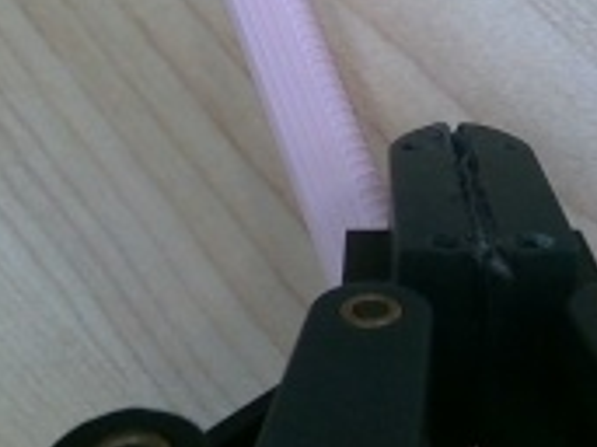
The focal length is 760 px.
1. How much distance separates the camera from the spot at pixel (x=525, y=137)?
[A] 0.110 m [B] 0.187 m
A
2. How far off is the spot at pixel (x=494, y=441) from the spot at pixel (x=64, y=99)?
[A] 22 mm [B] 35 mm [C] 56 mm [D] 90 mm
D
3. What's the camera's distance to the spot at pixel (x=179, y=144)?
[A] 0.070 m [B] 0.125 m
B
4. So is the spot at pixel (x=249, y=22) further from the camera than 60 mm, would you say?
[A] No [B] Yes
B
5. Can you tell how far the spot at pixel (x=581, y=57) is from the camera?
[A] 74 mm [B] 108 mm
B
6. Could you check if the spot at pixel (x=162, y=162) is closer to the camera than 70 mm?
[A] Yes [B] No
B
